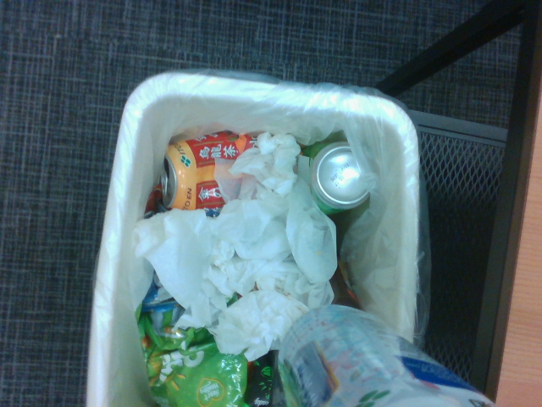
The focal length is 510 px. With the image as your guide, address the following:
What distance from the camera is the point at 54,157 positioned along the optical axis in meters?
0.76

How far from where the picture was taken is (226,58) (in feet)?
2.56

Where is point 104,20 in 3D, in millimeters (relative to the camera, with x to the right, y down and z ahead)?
(-245, -261, 760)

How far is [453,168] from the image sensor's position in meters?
0.83

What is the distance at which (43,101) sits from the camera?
757mm

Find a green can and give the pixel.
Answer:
(340, 177)

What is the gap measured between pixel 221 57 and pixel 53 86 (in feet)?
0.82

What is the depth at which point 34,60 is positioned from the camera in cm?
75.5

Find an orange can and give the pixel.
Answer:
[198,174]

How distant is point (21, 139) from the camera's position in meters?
0.75

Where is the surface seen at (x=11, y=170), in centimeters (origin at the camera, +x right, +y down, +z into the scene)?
(-37.8, -4.2, 75.3)

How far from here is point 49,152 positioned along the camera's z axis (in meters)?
0.76

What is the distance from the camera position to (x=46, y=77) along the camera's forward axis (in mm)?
757

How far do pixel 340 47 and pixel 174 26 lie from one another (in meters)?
0.25

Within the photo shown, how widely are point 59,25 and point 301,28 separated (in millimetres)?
358

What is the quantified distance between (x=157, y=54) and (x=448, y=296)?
59.1cm
